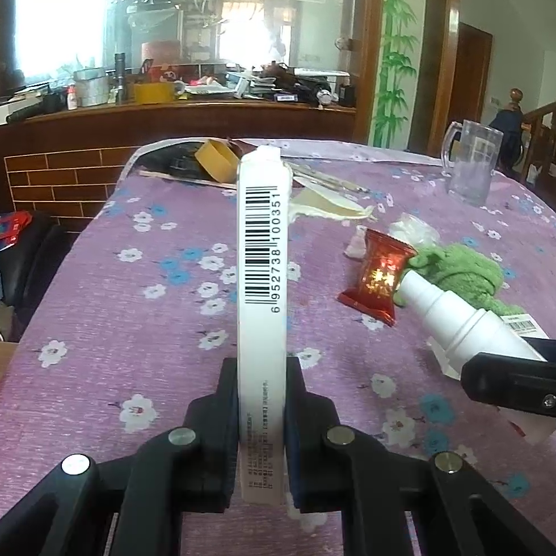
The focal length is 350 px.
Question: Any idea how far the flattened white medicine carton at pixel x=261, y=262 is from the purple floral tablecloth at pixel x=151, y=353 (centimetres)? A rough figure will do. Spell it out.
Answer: sixteen centimetres

